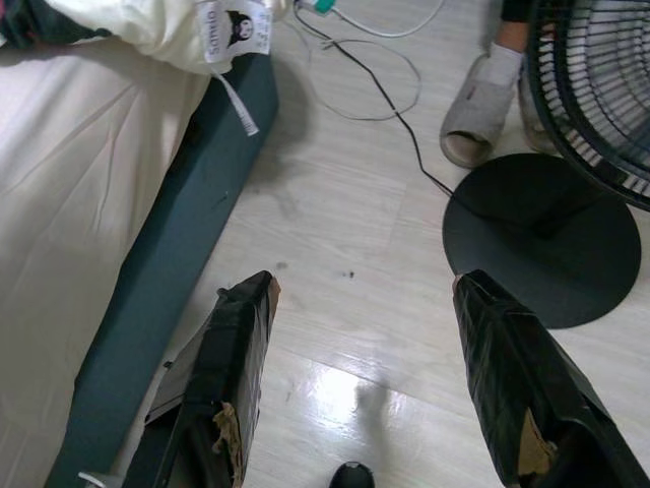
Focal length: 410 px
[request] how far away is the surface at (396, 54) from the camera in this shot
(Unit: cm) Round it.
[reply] 91 cm from the camera.
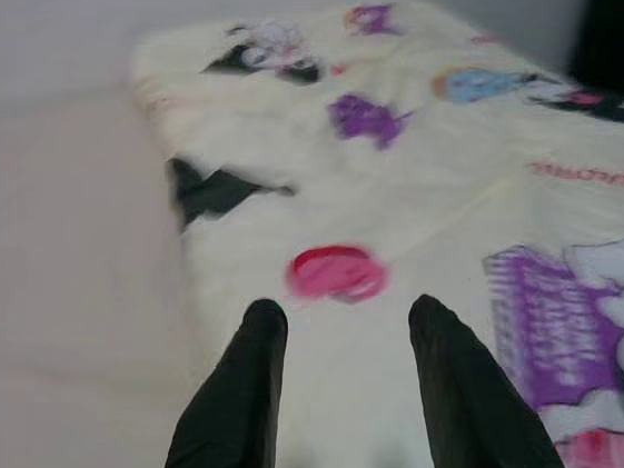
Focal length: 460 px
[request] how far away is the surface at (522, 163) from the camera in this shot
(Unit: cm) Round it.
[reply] 45 cm from the camera.
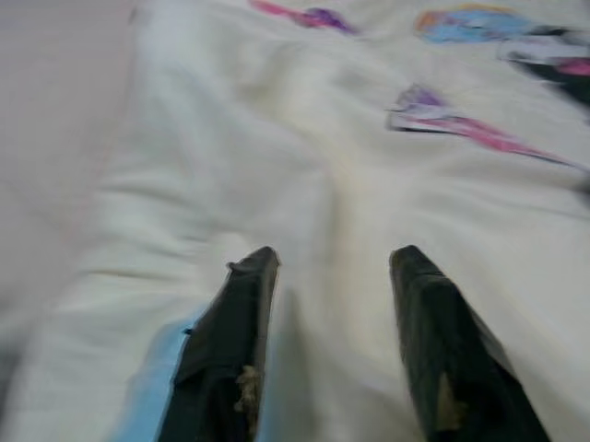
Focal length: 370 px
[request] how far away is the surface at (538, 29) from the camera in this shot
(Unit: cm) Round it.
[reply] 43 cm from the camera.
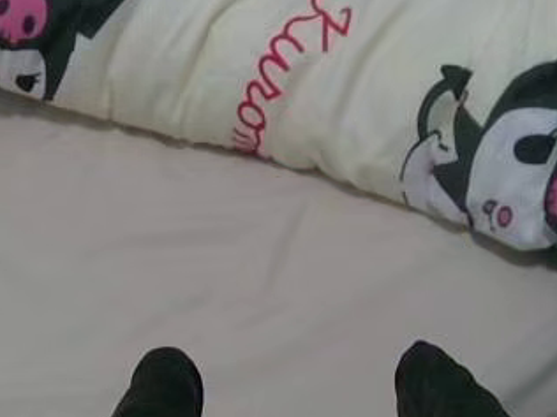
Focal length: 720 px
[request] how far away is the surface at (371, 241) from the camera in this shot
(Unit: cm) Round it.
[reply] 43 cm from the camera.
